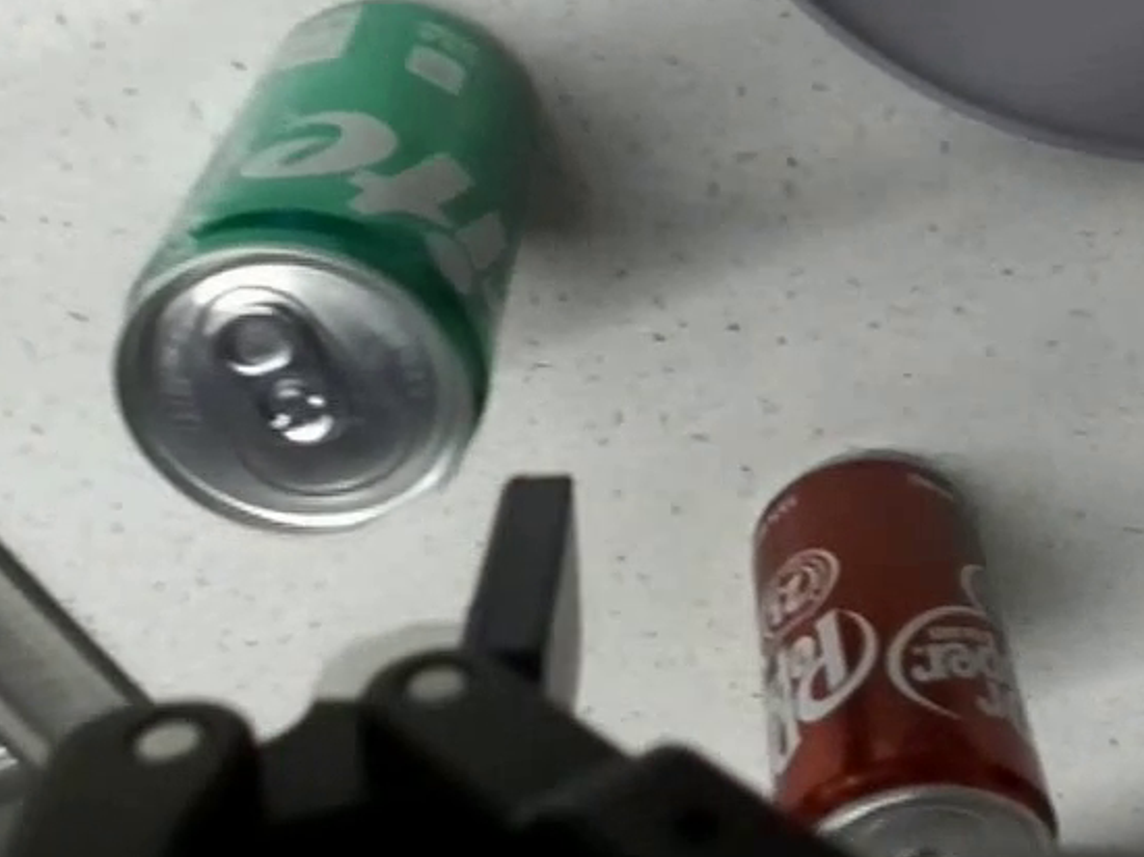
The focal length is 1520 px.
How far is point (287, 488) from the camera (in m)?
0.239
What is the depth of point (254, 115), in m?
0.259
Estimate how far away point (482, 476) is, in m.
0.373
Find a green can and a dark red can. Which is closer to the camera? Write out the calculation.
Green can: at (358, 167), depth ≈ 23.7 cm
Dark red can: at (895, 636), depth ≈ 31.6 cm
Compare the depths: 23.7 < 31.6
Closer: green can
